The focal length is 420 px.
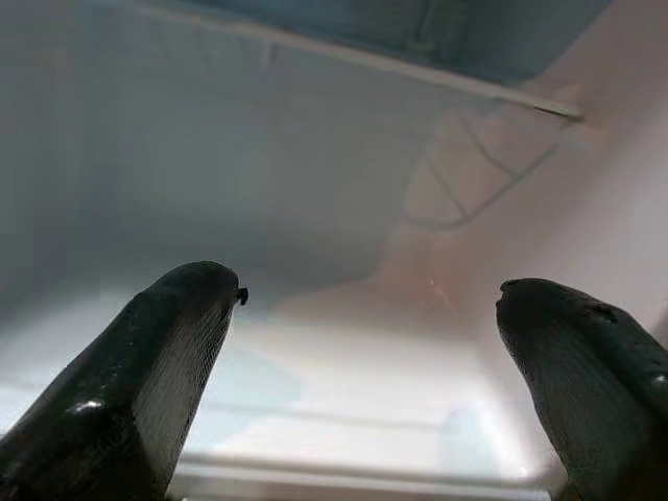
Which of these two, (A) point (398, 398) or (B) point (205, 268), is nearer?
(B) point (205, 268)

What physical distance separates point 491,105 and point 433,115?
41mm

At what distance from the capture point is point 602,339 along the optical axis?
67mm

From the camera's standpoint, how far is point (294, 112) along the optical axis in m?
0.313

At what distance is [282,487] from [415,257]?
219mm

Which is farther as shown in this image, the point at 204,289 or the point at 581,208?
the point at 581,208

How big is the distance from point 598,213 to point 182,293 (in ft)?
0.723

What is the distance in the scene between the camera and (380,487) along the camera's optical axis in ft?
0.687

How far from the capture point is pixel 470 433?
24.6 cm

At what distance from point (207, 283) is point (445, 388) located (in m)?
0.230

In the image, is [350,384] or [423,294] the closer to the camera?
[350,384]

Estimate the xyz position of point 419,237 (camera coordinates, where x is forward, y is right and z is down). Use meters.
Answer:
(0.364, 0.073, -0.006)

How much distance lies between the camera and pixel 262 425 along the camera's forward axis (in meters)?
0.225

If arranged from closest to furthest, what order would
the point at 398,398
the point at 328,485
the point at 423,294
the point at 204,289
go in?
the point at 204,289 → the point at 328,485 → the point at 398,398 → the point at 423,294

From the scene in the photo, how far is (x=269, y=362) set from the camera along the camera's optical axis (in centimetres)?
26.5

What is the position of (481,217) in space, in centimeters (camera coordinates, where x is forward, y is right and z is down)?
(32.9, 11.5, -2.1)

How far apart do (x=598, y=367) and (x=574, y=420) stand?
0.55 inches

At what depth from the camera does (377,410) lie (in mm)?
250

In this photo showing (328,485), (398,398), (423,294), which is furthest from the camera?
(423,294)

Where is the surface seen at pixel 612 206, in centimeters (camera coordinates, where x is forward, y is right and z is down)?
(21.2, 14.0, -1.9)

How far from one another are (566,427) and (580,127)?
8.43 inches

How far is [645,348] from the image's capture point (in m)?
0.064

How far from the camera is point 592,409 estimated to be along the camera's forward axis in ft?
0.227
